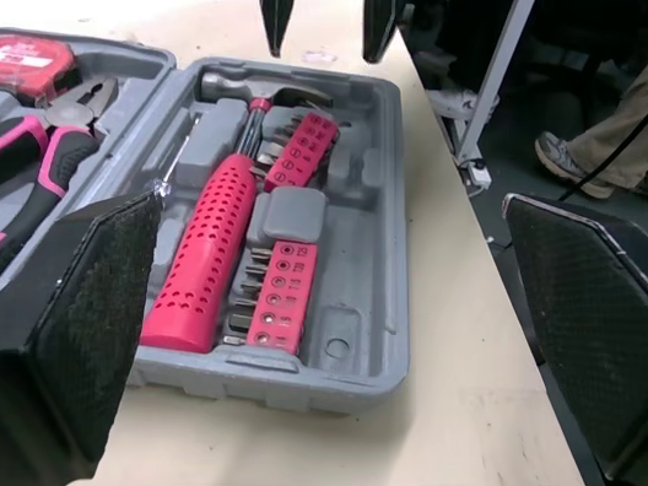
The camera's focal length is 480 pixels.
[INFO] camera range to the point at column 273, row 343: 14.8 cm
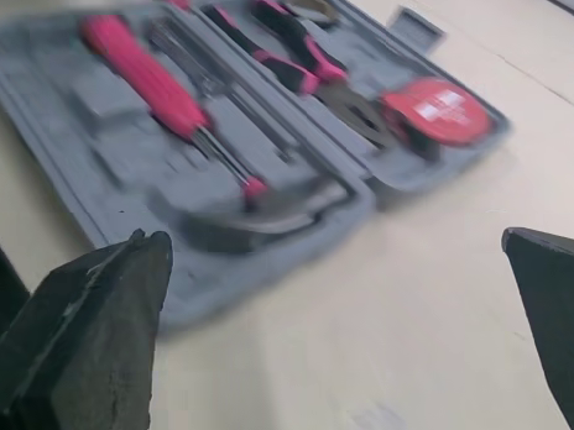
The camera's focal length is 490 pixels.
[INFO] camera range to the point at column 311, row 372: 19.7 cm
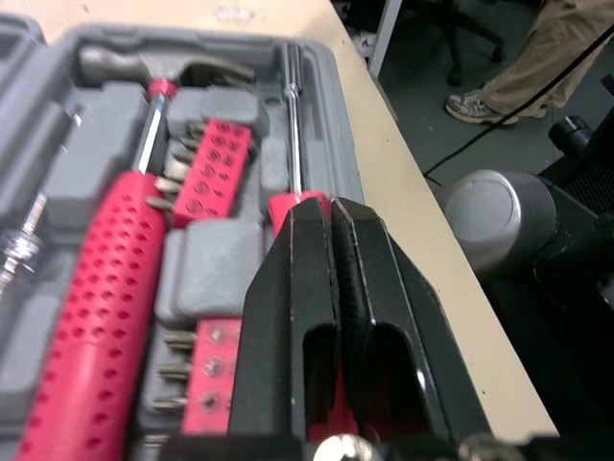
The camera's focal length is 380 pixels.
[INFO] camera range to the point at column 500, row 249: 30.1 cm
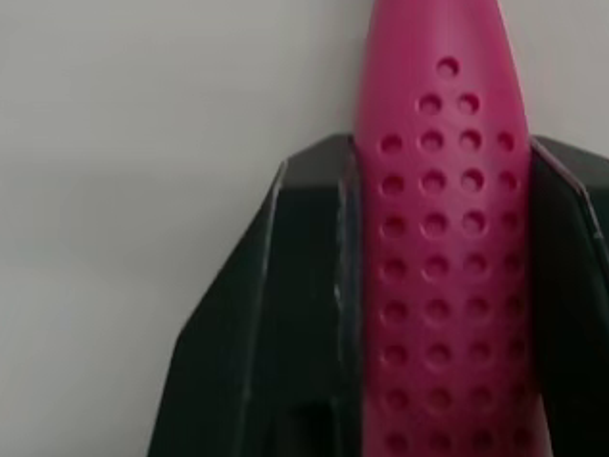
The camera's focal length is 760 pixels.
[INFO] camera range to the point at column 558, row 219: 7.1 cm
